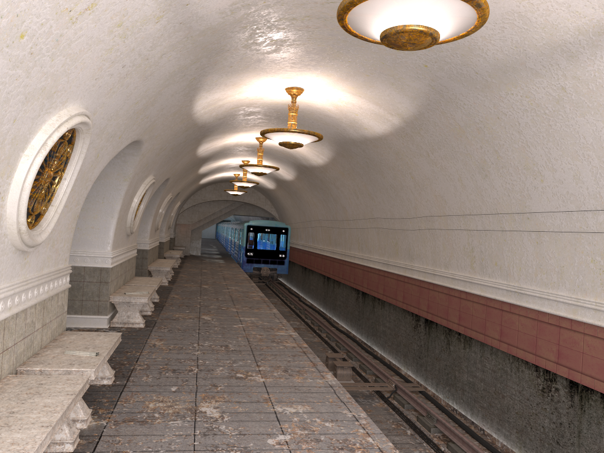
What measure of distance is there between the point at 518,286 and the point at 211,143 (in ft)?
25.9

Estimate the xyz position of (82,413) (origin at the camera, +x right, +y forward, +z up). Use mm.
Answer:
(-1846, 4408, -1573)

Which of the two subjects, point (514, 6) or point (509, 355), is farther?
point (509, 355)

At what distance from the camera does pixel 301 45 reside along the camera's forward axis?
6271 millimetres

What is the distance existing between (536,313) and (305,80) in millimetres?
4538

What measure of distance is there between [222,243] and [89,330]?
40082 millimetres

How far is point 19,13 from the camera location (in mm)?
2588

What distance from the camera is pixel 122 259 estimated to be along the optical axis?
9.73m

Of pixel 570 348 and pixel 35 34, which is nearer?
pixel 35 34

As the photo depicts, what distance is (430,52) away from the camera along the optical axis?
5.80 meters

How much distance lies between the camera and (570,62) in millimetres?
4627

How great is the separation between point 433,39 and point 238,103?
583 centimetres

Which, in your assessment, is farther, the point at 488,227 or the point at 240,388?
the point at 488,227

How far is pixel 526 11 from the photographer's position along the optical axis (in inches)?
174

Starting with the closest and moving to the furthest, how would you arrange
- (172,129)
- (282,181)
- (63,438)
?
1. (63,438)
2. (172,129)
3. (282,181)

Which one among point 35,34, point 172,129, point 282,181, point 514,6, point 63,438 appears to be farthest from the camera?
point 282,181

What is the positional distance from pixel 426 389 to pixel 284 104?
5775 millimetres

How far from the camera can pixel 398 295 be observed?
11.1m

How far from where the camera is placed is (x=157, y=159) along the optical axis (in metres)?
9.42

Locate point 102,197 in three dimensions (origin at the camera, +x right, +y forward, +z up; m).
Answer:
(-3.17, 8.30, 0.45)

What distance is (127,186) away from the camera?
8.27 metres

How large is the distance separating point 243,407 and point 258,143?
9735mm

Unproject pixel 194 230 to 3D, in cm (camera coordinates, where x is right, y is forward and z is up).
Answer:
(-602, 2928, -21)
